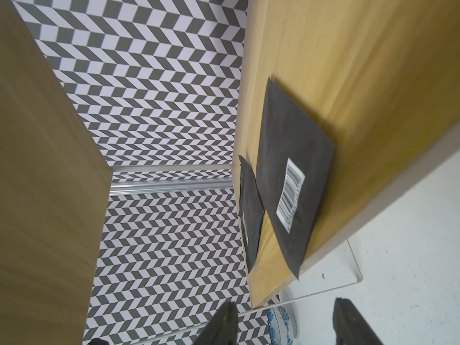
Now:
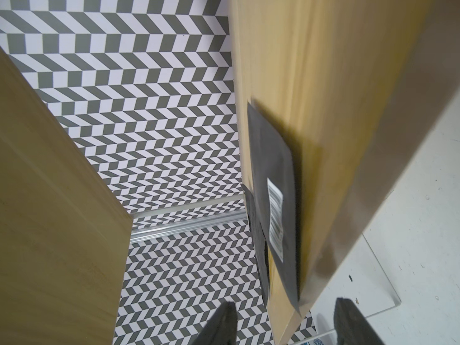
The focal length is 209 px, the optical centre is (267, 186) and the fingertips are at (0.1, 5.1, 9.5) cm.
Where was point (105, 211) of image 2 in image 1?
[87, 161]
